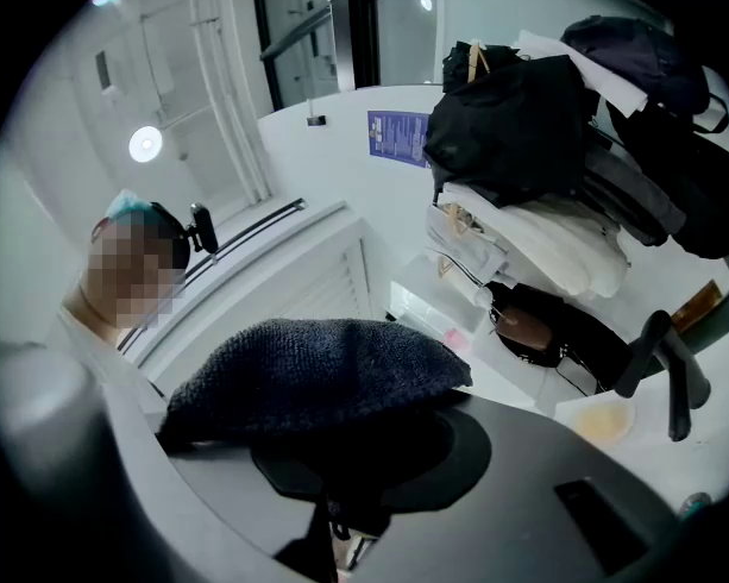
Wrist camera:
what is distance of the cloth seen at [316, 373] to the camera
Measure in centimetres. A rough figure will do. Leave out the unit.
8
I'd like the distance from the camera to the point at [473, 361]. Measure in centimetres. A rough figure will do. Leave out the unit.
88
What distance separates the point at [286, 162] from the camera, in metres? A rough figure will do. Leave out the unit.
2.12
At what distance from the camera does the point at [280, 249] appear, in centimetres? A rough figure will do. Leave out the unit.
154
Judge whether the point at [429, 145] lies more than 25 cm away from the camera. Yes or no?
yes
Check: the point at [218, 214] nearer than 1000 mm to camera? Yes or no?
no
